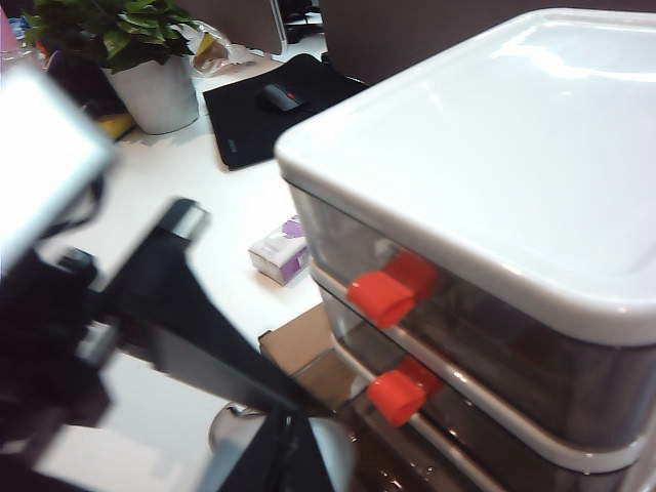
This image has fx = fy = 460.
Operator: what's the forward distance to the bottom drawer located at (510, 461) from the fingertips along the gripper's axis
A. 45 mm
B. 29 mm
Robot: B
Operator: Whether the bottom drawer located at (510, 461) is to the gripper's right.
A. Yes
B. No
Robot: A
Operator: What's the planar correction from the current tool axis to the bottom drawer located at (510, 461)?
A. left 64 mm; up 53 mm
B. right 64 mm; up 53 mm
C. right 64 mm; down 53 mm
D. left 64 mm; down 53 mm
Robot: C
